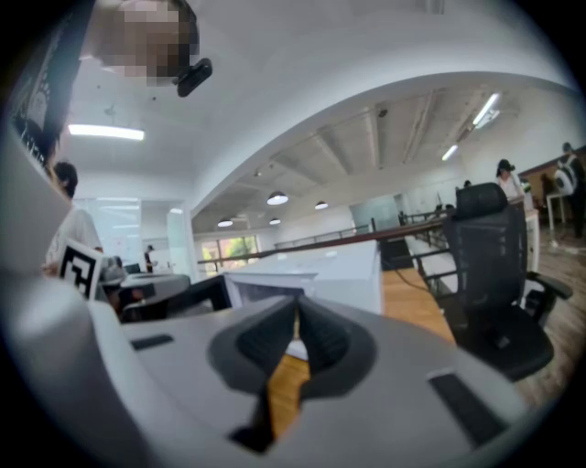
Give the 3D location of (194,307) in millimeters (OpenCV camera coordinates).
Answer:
(-273, 212, 289)

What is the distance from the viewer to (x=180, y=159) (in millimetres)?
2502

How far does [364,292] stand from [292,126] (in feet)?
4.926

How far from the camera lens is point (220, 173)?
1.928 metres

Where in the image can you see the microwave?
(311,274)

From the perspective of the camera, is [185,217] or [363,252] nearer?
[363,252]

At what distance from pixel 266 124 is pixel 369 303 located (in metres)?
1.847

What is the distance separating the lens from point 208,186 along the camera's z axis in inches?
85.84

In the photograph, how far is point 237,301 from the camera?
1.310 ft

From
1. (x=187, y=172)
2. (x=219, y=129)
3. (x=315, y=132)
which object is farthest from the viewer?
(x=315, y=132)

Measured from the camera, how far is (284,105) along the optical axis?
123.2 cm

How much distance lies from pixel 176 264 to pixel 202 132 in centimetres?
318.9

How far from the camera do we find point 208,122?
2133 mm

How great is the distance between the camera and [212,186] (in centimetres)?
206.4

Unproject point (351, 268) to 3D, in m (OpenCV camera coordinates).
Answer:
(0.089, 0.065, 0.211)

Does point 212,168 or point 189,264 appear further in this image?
point 189,264

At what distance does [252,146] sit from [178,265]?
3.288m

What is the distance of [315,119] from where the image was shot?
110.4cm
